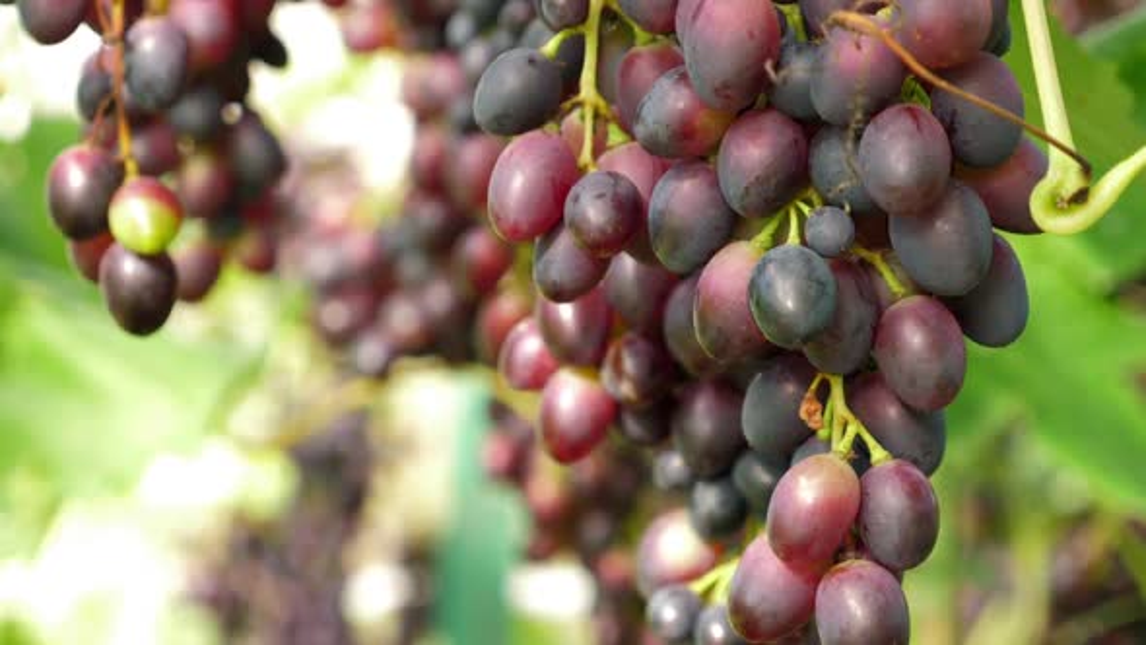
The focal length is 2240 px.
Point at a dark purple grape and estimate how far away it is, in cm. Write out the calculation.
Pixel: (727, 305)
Opposite edges: (727, 360), (729, 245)
Span in pixels = sqrt((729 - 727)**2 + (360 - 245)**2) = 115 px
Physical span ~ 2.5 cm
Depth = focal length * physical span / span in pixels = 2240 * 2.5 / 115 = 48.7 cm
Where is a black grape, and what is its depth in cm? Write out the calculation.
Pixel: (946, 243)
Opposite edges: (925, 288), (970, 189)
Span in pixels = sqrt((970 - 925)**2 + (288 - 189)**2) = 109 px
Physical span ~ 2.2 cm
Depth = focal length * physical span / span in pixels = 2240 * 2.2 / 109 = 45.2 cm
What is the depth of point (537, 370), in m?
0.600
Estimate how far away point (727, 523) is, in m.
0.563
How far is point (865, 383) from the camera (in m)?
0.497
